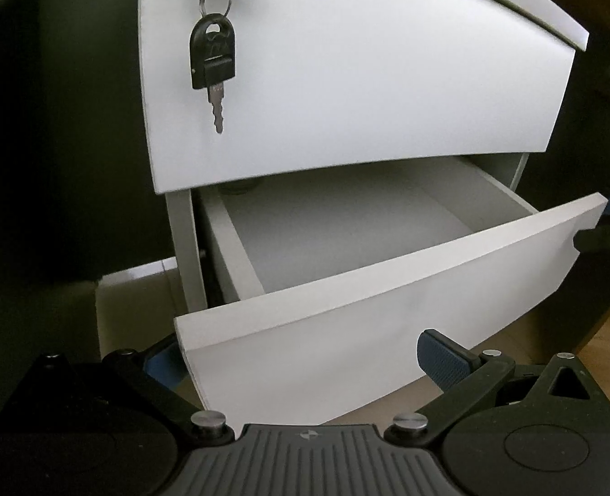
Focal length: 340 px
Depth of the spot at pixel 135,187 from the viewer?
23.4 inches.
What's the z-distance of the spot at pixel 479,128 from the camera?
Approximately 9.4 inches.
camera to the spot at pixel 376,492 distance pls
I'd say 1.7 inches.
What depth would a depth sensor at the camera report for the spot at pixel 250,330?
The camera is 4.6 inches from the spot at pixel 250,330.
How much farther from the camera is the spot at pixel 426,223 than the spot at pixel 461,62?
I'd say 7.8 inches.
How far from the camera would you say the spot at pixel 189,79 is?
5.4 inches, roughly.
